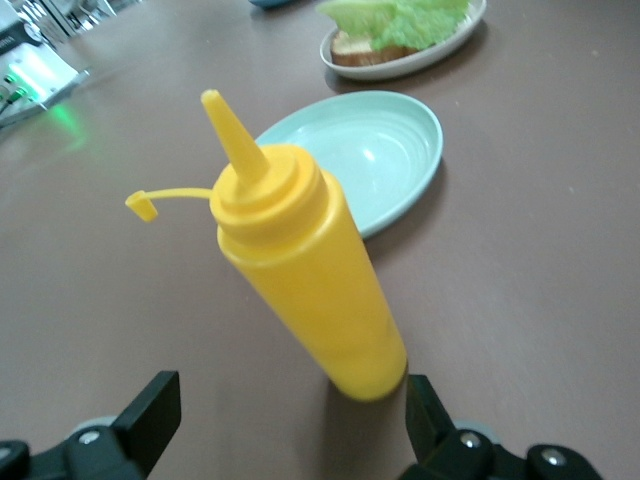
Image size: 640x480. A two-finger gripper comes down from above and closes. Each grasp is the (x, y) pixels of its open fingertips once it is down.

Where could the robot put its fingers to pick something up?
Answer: [[152, 214], [387, 153]]

